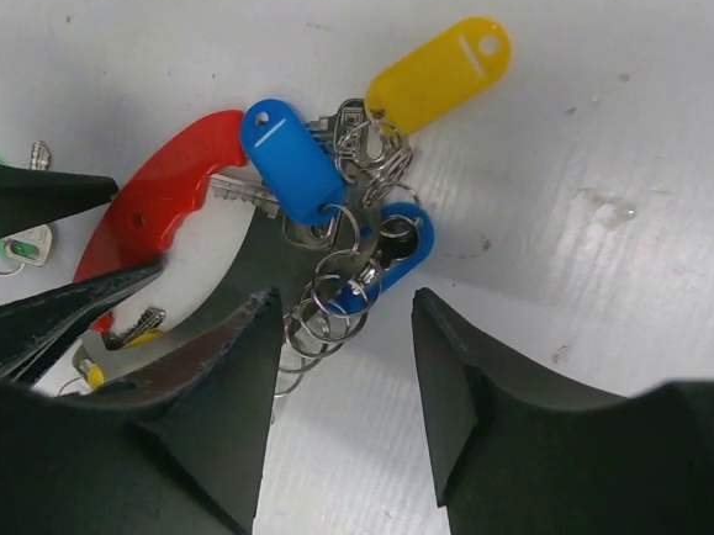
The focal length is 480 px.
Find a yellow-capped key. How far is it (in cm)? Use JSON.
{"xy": [466, 59], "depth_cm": 14.8}
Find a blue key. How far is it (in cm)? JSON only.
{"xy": [299, 174], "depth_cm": 15.9}
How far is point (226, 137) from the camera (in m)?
0.170
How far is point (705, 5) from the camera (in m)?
0.132
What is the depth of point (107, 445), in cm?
4.9
